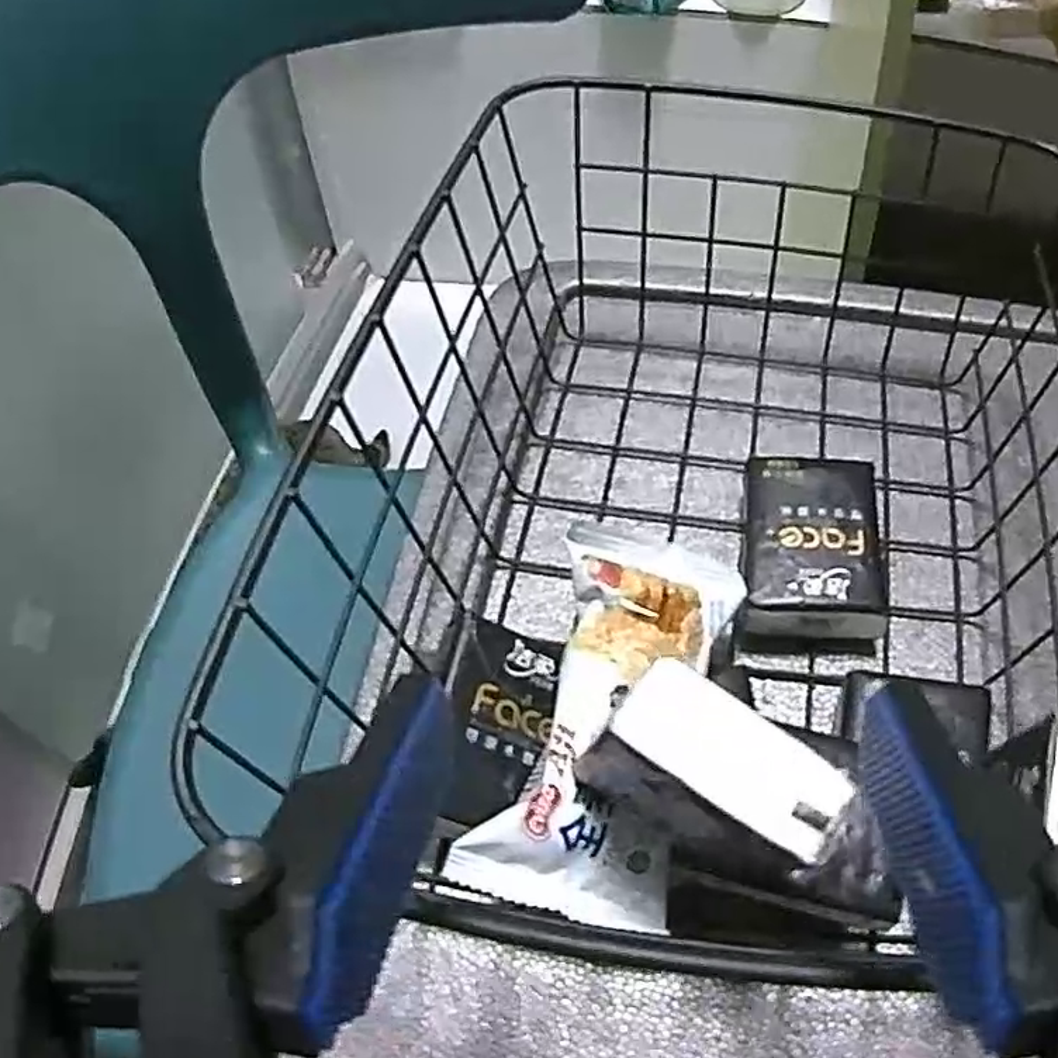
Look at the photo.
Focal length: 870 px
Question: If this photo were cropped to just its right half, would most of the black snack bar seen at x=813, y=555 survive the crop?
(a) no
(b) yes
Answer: (b)

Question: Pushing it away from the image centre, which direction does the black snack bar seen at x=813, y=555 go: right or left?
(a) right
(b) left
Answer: (a)

